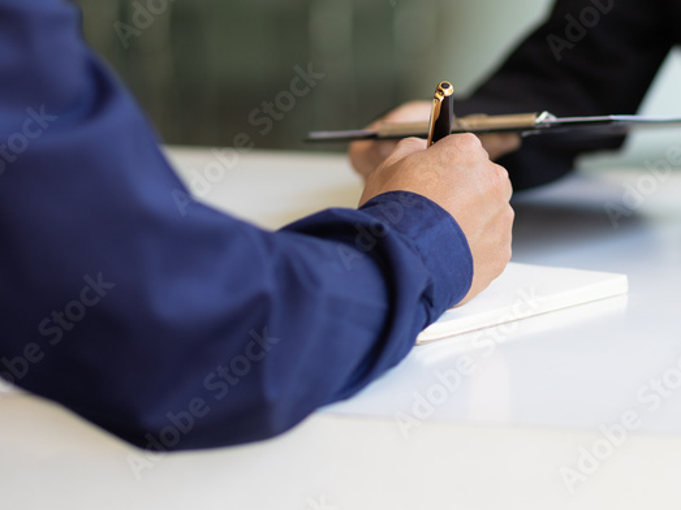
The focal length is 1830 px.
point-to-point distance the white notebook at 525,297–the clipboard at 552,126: 117 millimeters
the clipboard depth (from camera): 1052 millimeters
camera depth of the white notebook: 984 millimeters
